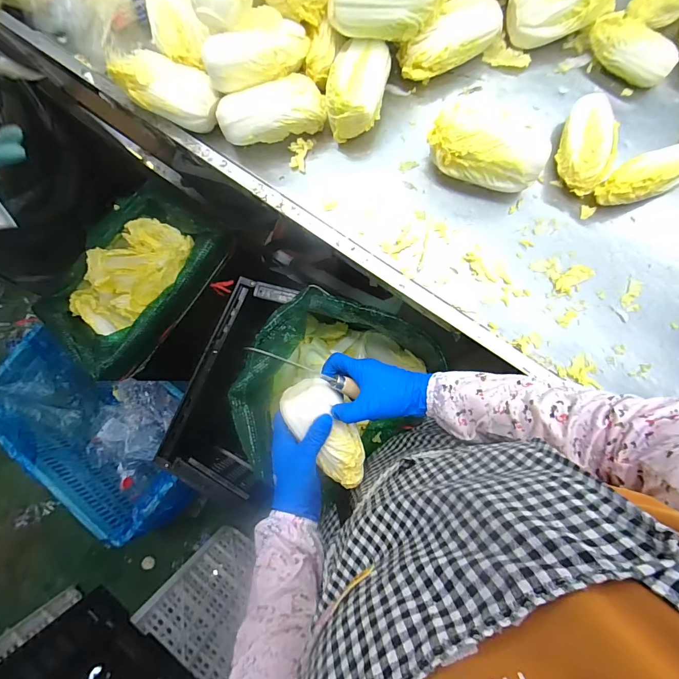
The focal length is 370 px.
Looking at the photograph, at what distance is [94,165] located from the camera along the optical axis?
0.874 m

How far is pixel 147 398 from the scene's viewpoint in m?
1.204

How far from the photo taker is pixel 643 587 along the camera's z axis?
157 millimetres

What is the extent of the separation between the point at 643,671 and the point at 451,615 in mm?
79

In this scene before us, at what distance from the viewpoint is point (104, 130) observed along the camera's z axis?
131.7 centimetres

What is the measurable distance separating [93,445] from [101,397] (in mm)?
252

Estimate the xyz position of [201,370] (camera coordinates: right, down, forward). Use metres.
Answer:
(-0.275, 0.063, 0.746)

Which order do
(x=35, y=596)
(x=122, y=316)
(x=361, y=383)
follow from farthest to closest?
(x=35, y=596)
(x=122, y=316)
(x=361, y=383)

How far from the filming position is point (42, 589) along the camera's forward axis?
1335 millimetres

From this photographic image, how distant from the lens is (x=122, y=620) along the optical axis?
675 millimetres

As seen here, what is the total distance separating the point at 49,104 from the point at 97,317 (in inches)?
17.02

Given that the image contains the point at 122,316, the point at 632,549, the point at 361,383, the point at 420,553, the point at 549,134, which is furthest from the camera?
the point at 122,316

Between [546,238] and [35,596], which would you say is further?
[35,596]

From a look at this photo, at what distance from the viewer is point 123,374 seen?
0.803 meters

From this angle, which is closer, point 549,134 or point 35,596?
point 549,134

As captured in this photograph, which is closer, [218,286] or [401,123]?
[401,123]

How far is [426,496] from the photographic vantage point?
0.890ft

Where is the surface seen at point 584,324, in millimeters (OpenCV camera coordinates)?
(321, -19, 476)

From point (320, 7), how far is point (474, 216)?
13.03 inches

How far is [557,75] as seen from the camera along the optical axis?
1.684ft

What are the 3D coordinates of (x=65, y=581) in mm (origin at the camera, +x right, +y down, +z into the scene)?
(-974, 861, 1341)

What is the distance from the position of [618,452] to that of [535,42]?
53.7 centimetres

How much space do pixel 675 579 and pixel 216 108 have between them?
624 mm
